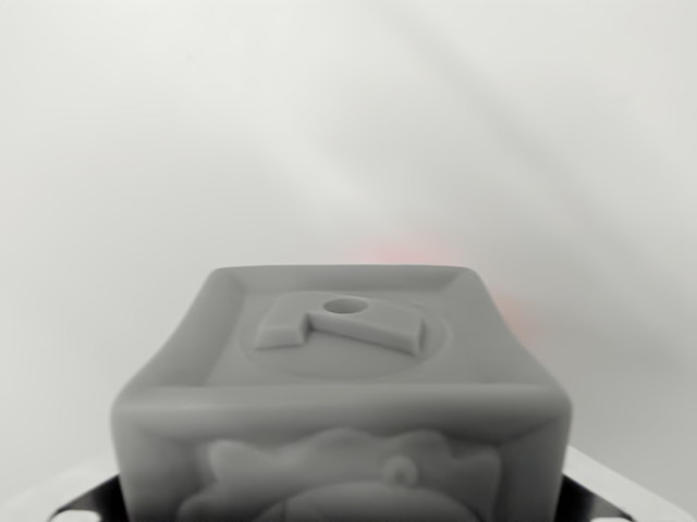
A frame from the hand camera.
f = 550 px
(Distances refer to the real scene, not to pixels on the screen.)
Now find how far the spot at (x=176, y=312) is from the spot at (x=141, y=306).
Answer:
Roughly 1.6 cm
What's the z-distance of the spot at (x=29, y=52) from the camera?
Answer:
Roughly 21.5 cm
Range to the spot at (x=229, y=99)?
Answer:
Roughly 22.0 cm
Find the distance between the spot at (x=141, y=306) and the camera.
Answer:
Roughly 24.5 cm
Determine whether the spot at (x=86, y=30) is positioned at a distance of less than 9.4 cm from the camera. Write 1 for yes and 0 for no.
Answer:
0
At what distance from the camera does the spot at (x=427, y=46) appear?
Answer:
Roughly 21.5 cm
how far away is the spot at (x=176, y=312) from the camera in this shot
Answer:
Roughly 24.6 cm
